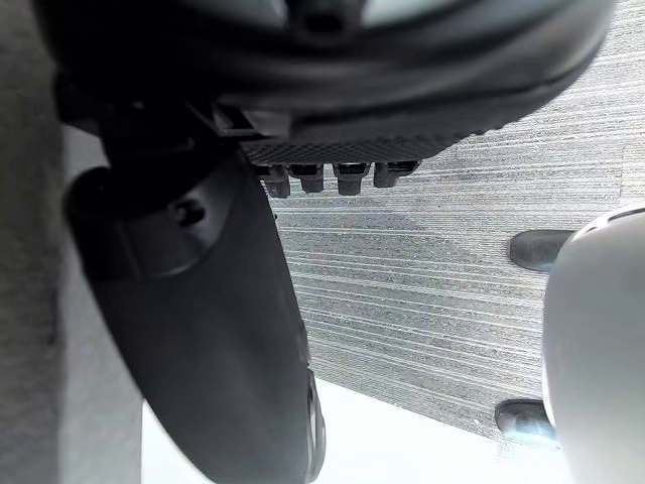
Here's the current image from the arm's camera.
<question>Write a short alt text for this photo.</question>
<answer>Close-up of black gripper parts over a streaked grey surface</answer>
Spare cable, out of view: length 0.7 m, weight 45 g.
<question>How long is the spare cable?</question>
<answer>0.7 m</answer>
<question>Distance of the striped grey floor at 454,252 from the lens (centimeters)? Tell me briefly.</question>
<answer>Roughly 59.7 cm.</answer>
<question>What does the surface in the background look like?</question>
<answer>Grey with fine, light streaks</answer>
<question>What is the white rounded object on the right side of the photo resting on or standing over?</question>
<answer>It is over the grey streaked surface.</answer>
